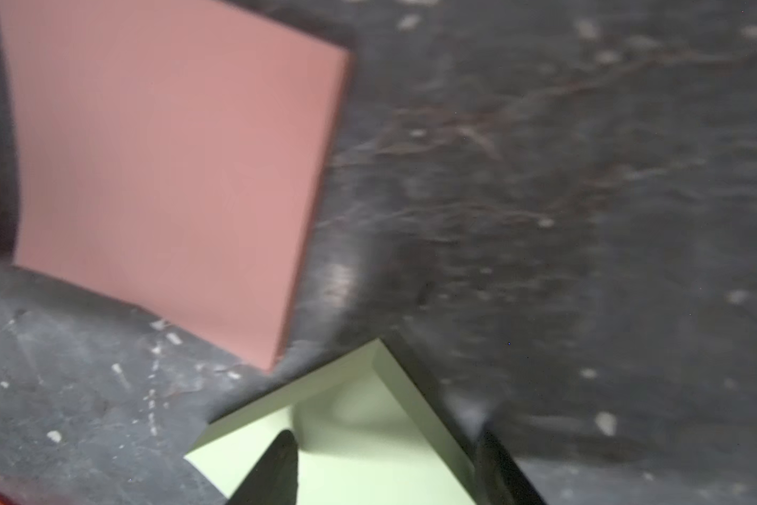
If the end effector wanted to touch the thin green page at (385, 470), how should it shift along each of its own axes (inches)? Format: JSON Count right and up and forward as positive. Answer: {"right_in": -0.1, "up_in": -0.3, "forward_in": 0.0}
